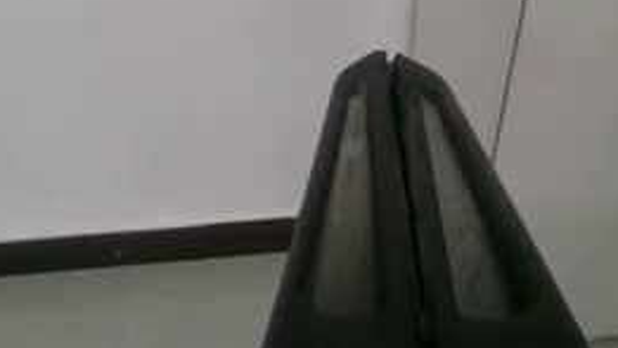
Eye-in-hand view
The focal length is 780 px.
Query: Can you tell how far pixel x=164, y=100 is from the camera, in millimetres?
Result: About 789 mm
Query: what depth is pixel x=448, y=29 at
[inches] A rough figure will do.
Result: About 24 in
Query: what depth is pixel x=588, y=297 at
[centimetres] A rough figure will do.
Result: About 74 cm
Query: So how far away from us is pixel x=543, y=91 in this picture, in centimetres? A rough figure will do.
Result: About 51 cm
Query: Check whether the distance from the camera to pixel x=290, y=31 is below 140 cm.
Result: Yes
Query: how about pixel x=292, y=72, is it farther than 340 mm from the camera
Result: Yes
